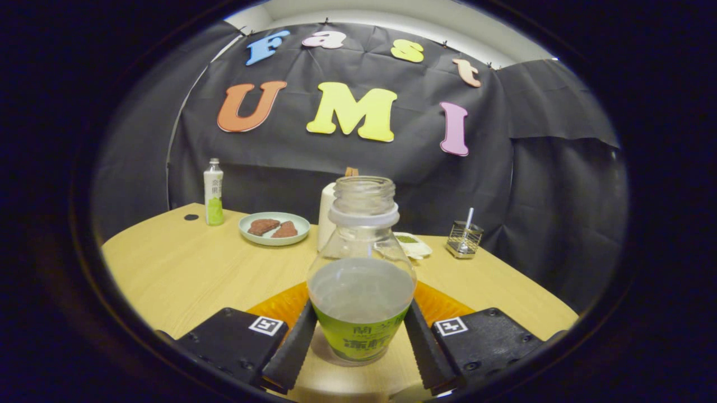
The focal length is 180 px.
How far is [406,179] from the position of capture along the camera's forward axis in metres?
0.707

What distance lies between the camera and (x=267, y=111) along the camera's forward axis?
565 mm

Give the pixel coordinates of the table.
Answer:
(179, 268)

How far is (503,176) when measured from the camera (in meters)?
0.775

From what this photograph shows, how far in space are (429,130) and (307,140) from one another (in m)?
0.523

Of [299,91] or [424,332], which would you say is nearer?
[424,332]

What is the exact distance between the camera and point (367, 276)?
0.285 feet

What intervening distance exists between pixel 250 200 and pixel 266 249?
0.353 m

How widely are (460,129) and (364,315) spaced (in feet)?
3.096

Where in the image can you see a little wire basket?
(464, 238)

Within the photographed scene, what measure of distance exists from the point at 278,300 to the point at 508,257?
112.3 cm

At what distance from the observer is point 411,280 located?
3.79 inches

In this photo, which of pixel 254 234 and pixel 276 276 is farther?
pixel 254 234

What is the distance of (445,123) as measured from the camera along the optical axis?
0.705m

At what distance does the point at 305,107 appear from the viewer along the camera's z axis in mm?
597

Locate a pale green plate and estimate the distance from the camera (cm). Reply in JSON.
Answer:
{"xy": [274, 228], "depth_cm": 49.5}

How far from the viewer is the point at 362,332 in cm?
8.4

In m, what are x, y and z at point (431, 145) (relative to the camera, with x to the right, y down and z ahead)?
(0.295, -0.299, 0.705)

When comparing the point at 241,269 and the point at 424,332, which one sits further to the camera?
the point at 241,269

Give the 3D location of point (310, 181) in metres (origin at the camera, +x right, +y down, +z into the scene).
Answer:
(-0.197, -0.100, 0.645)

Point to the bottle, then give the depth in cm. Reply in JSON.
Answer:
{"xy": [362, 268], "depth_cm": 8.8}
